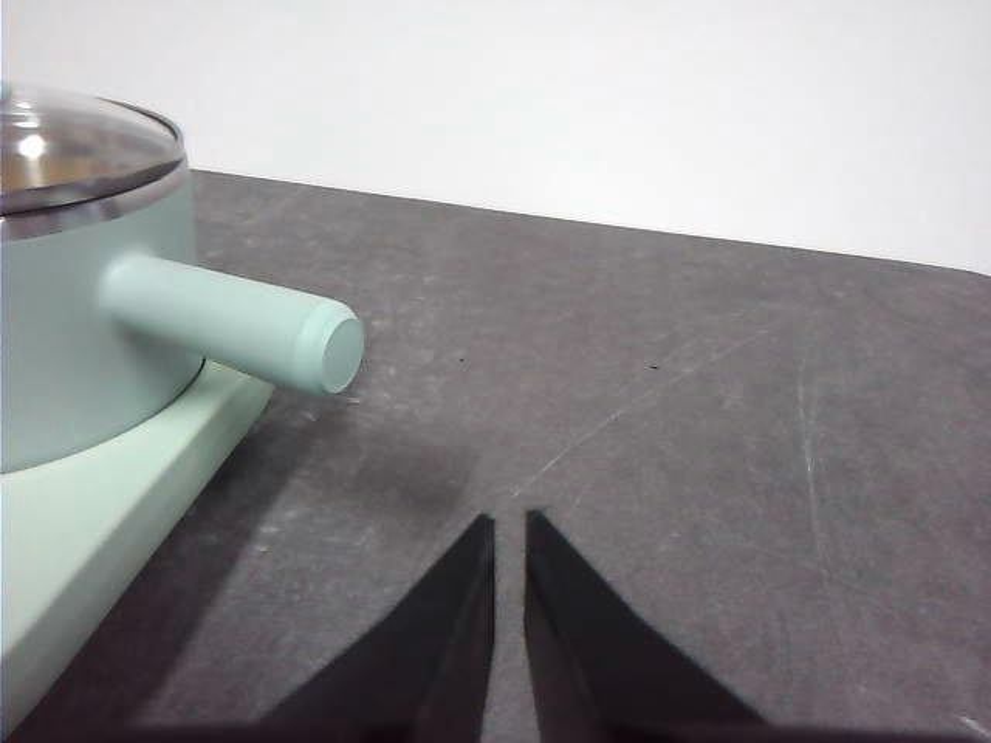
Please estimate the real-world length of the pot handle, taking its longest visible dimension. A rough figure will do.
Approximately 88 millimeters.
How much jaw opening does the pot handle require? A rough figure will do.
Approximately 28 millimeters.
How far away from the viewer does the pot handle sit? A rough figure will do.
Approximately 216 millimeters.
